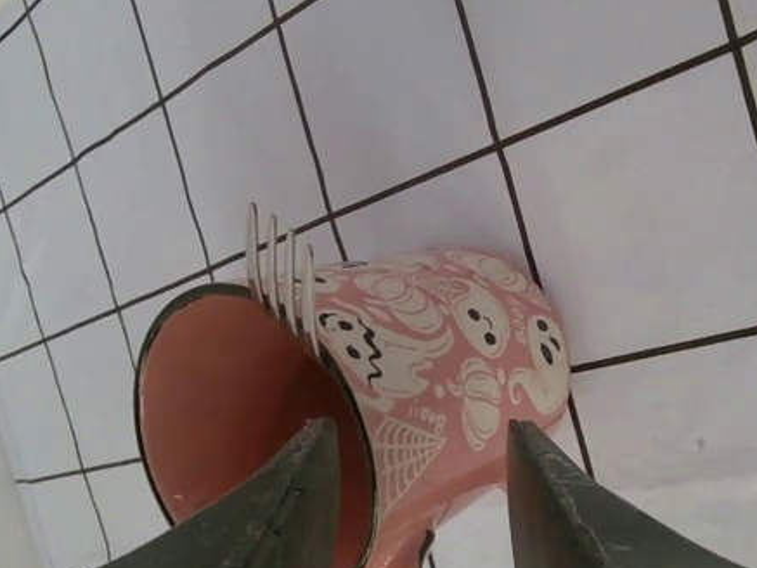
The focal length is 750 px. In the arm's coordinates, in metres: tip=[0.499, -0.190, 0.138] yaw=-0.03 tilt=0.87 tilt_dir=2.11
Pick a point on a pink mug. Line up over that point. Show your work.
Pink mug: pixel (402, 347)
Where the gripper would land: (621, 343)
Error right in the image ≈ -0.025 m
Error up in the image ≈ 0.011 m
Image right, in the arm's axes = (cos(yaw), sin(yaw)) = (cos(-0.03), sin(-0.03)) = (1.000, -0.030)
Image up, in the arm's axes = (-sin(yaw), cos(yaw)) = (0.030, 1.000)
Move = error right · image right + error up · image up = -0.025 · (1.000, -0.030) + 0.011 · (0.030, 1.000) = (-0.025, 0.012) m
Target = tip + move = (0.499, -0.190) + (-0.025, 0.012) = (0.474, -0.178) m
Length of the move = √((-0.025)² + 0.012²) = 0.028 m
Already lined up (within 0.02 m)? 0.028 ≥ 0.02, so no
